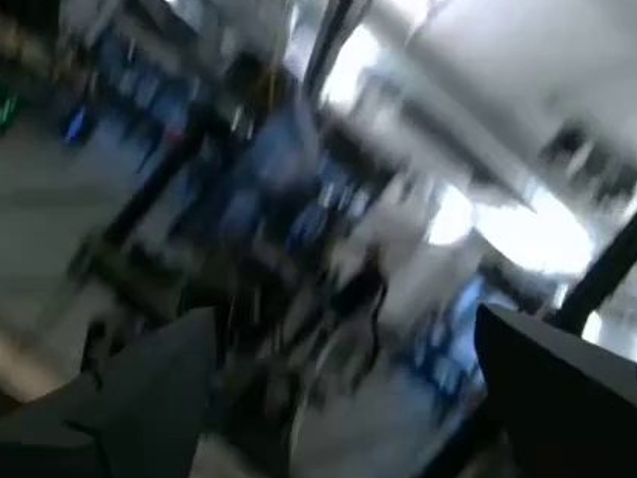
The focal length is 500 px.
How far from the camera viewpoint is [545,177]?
13.518ft

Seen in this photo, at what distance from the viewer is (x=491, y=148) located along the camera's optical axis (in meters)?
4.240

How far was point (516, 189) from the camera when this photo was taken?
428.5cm

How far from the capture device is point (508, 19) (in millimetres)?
3060

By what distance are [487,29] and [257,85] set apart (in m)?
2.064

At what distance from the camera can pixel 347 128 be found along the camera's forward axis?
14.256ft

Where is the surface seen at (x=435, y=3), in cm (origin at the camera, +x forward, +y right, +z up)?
(330.4, 77.0, 155.6)

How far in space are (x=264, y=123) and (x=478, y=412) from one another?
0.647m

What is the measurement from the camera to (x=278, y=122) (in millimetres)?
1047

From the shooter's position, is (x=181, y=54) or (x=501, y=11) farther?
(x=181, y=54)

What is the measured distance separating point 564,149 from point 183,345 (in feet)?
14.167

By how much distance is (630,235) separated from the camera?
2.293ft

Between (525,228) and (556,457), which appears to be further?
(525,228)

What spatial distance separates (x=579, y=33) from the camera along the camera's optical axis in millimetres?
2835

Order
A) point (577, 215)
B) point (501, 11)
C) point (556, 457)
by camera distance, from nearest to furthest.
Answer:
point (556, 457), point (501, 11), point (577, 215)

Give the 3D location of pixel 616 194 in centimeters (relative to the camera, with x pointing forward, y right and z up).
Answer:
(386.8, 226.5, 33.9)

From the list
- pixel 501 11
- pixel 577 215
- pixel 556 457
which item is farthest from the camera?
pixel 577 215

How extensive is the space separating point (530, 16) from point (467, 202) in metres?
1.724

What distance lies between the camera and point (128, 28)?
4.401 meters

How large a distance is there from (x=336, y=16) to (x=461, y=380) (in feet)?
10.172

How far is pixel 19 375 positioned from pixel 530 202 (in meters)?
4.228

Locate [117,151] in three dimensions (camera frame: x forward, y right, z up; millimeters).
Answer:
(4592, -1897, 824)

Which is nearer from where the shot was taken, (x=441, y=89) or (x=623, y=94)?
(x=623, y=94)
